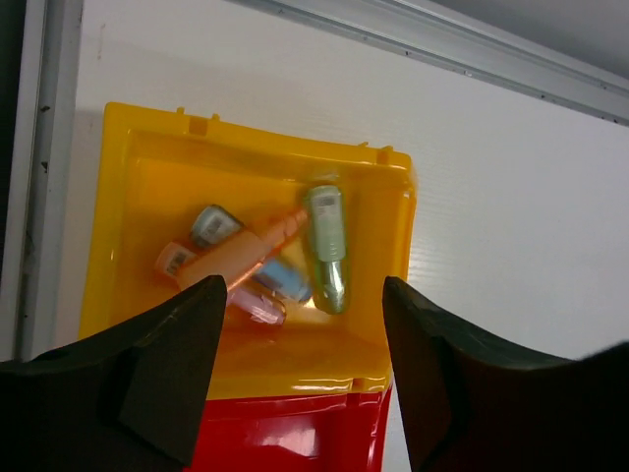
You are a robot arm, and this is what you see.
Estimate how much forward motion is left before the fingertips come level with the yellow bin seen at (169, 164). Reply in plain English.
The along-axis distance from the fingertips to the yellow bin seen at (169, 164) works out to 0.094 m.

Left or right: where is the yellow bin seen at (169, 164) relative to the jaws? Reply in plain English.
For alignment with the yellow bin seen at (169, 164), the direction of travel is left.

